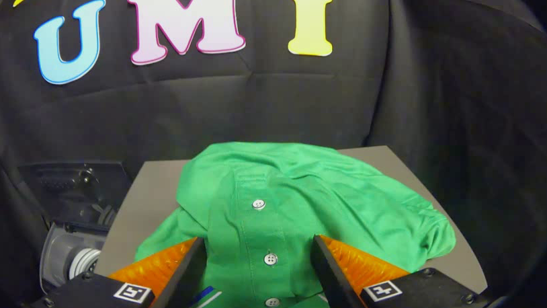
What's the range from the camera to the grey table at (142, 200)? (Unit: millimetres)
About 220 millimetres.

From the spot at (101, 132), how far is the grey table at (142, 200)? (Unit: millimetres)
About 599 millimetres.

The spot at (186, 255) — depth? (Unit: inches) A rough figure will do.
About 4 inches.

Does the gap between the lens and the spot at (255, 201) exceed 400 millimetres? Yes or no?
No.

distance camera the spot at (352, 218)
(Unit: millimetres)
About 166 millimetres.

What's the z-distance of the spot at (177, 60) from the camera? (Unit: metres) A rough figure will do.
About 0.57 metres.

